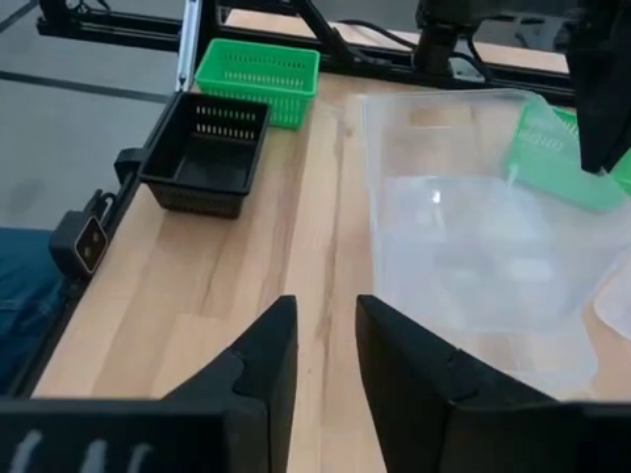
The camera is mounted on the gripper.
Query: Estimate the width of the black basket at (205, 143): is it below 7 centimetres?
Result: no
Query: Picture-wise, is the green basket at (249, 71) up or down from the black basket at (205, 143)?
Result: up
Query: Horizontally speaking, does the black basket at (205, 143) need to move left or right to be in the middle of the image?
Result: right
